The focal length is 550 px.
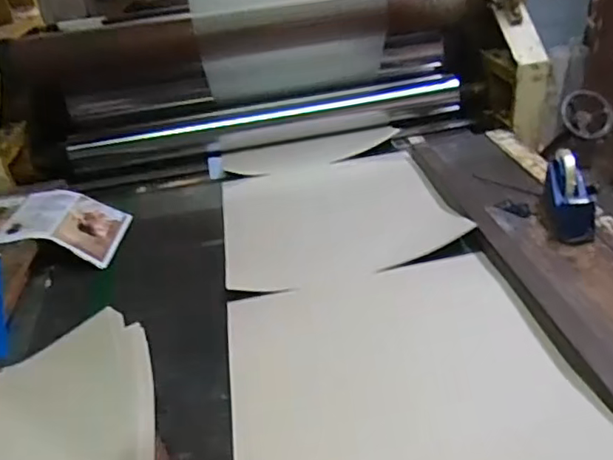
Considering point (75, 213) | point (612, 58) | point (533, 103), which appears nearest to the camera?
point (75, 213)

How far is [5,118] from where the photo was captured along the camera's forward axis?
126.8 cm

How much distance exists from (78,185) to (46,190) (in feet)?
0.760

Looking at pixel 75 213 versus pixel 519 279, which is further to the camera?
pixel 75 213

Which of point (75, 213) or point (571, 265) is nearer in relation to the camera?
point (571, 265)

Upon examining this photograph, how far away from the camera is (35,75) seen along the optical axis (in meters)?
1.261

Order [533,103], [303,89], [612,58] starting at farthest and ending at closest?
[612,58], [303,89], [533,103]

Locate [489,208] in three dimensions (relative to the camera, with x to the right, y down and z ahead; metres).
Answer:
(0.360, -0.043, 1.068)

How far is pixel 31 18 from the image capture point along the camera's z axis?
5.124ft

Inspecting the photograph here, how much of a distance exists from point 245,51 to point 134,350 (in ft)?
3.105

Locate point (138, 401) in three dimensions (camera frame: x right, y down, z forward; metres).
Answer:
(-0.164, 0.167, 0.550)

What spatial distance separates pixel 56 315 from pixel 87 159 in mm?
551

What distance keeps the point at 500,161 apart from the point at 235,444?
2.912ft

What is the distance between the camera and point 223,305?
0.902 metres

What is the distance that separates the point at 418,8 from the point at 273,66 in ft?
1.259

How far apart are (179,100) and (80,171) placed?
310mm

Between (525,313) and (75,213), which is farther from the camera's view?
(75,213)

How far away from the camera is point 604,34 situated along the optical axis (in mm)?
2228

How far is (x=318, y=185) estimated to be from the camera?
126.6 centimetres

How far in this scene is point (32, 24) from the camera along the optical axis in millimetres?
1563

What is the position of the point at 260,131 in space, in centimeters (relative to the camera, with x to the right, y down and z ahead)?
(-12.9, -28.0, 156.3)

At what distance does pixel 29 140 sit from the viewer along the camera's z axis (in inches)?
52.79

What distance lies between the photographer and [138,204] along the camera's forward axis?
124.7 cm
